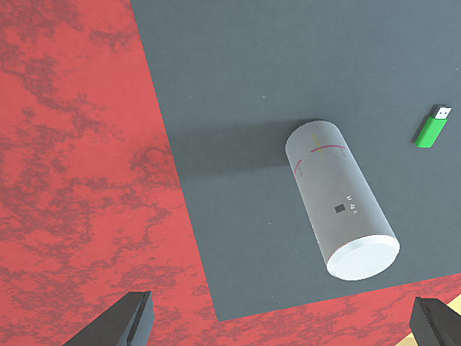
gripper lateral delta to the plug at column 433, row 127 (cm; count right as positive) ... 15.5
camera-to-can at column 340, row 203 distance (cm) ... 28.1
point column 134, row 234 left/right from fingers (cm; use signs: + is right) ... -14.3
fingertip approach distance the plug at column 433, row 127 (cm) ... 24.7
